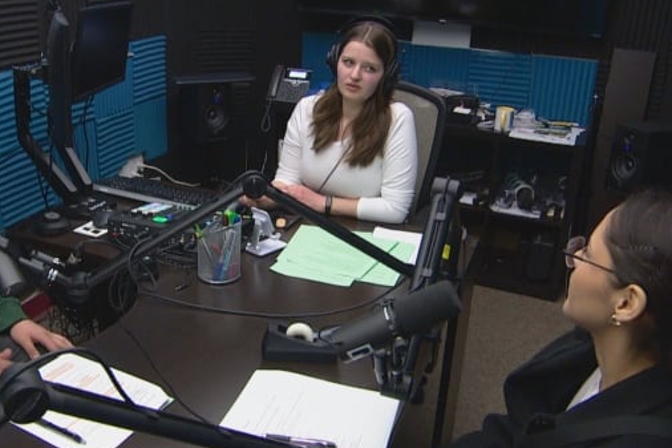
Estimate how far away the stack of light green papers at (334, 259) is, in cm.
185.4
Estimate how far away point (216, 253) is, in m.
1.721
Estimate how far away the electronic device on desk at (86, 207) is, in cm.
224.6
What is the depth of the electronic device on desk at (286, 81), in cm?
384.6
